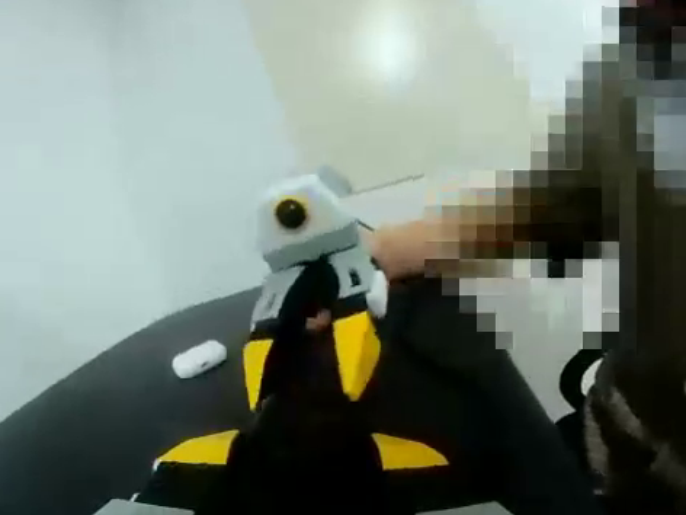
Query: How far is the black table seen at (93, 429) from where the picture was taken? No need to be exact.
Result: Somewhere near 7 inches.
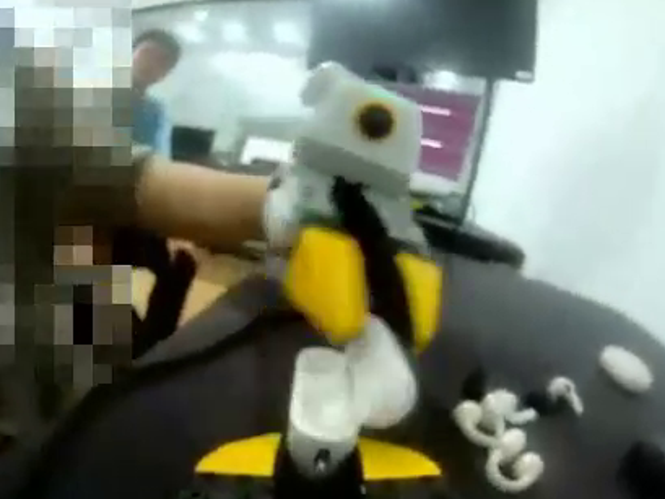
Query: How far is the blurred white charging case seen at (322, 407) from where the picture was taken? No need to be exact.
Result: Somewhere near 4 inches.
